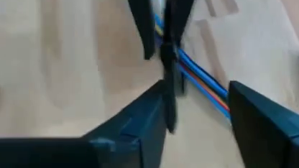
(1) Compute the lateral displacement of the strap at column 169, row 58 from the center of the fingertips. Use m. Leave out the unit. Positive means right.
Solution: -0.016
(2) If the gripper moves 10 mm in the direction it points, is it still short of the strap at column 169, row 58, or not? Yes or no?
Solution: Yes
